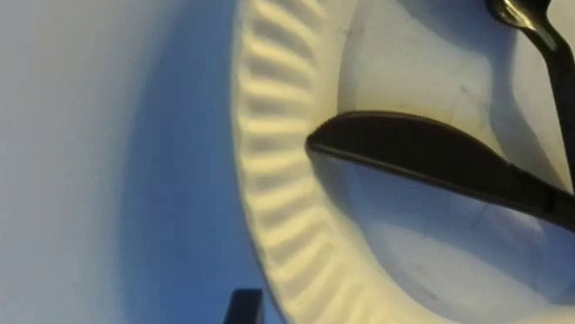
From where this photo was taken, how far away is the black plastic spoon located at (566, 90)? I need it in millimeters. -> 202 millimeters.
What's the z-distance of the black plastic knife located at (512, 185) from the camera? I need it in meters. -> 0.188 meters.
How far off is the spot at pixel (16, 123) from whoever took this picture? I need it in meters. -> 0.137 meters.
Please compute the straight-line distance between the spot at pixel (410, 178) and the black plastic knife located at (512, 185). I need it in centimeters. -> 3.8 centimeters.
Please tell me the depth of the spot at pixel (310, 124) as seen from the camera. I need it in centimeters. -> 15.9 centimeters.
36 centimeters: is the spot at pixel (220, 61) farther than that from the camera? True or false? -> False.
